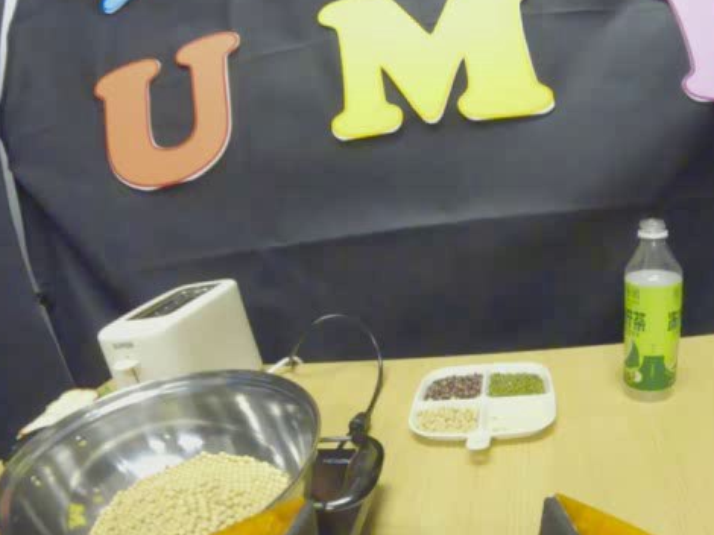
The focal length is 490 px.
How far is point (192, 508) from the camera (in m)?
0.321
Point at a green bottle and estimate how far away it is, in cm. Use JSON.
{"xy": [653, 274], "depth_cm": 45.4}
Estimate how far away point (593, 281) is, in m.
0.753
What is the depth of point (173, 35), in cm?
65.7
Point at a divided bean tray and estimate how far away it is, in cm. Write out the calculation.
Pixel: (512, 415)
Opposite edges: (411, 412), (554, 399)
Size in pixels = sqrt((554 - 411)**2 + (412 - 399)**2) = 144 px
Real size ~ 15.8 cm
Depth = focal length * real size / size in pixels = 490 * 15.8 / 144 = 53.8 cm
